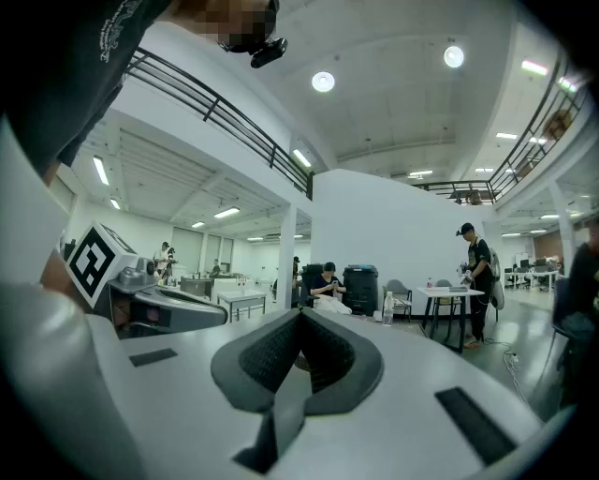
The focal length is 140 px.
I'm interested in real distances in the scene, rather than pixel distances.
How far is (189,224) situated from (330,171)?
5492mm

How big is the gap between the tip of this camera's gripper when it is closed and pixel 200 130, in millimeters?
2448

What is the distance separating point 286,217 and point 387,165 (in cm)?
648.2

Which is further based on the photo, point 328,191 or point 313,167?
point 313,167

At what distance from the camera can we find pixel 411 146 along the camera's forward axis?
179.85 inches

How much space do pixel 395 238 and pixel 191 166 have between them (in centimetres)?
421.4

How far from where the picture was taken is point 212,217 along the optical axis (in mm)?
4546

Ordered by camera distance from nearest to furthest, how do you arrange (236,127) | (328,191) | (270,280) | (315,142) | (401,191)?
(236,127)
(401,191)
(328,191)
(315,142)
(270,280)

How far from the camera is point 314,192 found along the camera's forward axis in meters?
3.865

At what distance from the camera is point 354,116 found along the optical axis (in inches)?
161.14

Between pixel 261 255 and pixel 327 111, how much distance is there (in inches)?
247.69

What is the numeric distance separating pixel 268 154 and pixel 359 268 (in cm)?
292.3

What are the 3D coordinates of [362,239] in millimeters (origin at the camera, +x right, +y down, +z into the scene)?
(1363, 16, 2987)

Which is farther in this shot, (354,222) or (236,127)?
(354,222)

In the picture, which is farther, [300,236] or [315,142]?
[300,236]

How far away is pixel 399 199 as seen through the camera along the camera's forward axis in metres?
2.711

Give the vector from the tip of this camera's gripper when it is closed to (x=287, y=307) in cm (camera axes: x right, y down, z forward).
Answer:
(-25.6, 133.4, 257.0)

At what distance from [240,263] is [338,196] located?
14.884ft

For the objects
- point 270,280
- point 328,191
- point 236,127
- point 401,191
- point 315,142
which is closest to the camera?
point 236,127

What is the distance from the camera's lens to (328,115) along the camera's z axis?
4.193m

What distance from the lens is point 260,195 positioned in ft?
10.586

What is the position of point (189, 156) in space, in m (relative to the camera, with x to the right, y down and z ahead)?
(-1.613, -1.198, 1.571)

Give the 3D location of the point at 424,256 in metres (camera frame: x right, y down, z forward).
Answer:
(2.449, 0.349, 2.285)

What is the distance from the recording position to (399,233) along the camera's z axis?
102.94 inches

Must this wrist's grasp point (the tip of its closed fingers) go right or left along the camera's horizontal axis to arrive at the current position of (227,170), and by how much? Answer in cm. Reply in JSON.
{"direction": "left", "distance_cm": 112.7}

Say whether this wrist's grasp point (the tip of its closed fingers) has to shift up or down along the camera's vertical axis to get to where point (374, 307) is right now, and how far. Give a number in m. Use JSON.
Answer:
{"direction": "down", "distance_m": 1.067}

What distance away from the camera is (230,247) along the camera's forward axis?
18.379 ft
